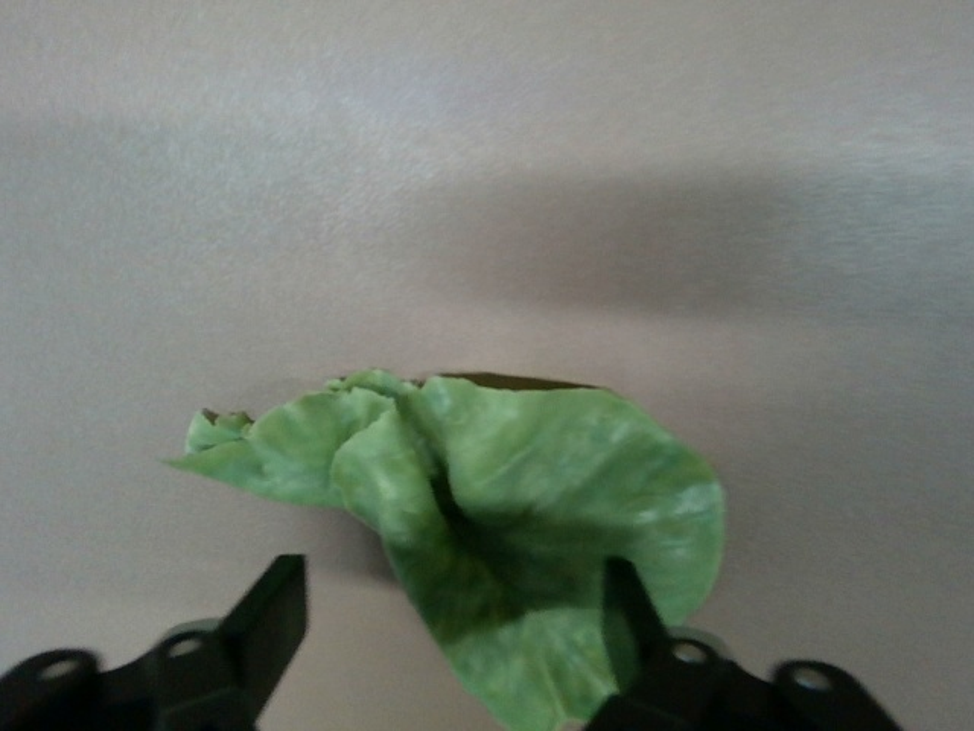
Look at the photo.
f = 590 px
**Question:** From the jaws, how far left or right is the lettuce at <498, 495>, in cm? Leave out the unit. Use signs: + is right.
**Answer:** 1.2

